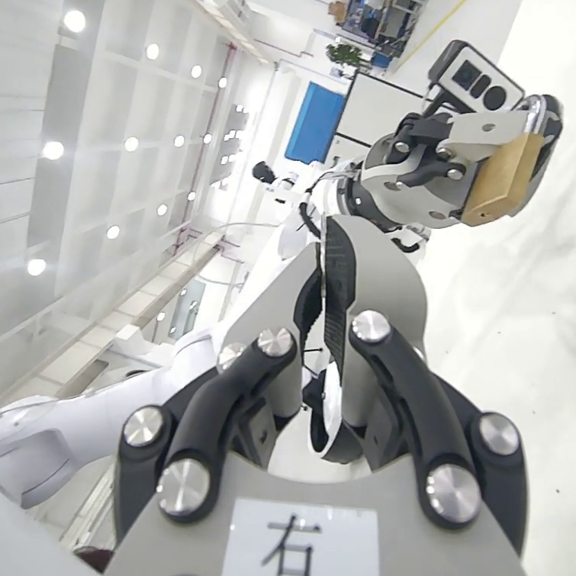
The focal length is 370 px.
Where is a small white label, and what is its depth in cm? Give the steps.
Position in the image: (284, 548)
Edge pixels: (227, 543), (378, 558)
Apparent span = sqrt((378 - 227)**2 + (558 - 543)**2) = 152 px
Actual span ~ 2.5 cm
Distance = focal length * actual span / apparent span = 370 * 2.5 / 152 = 6.1 cm
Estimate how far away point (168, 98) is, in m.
6.029
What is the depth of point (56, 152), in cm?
455.8
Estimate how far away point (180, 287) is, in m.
7.149
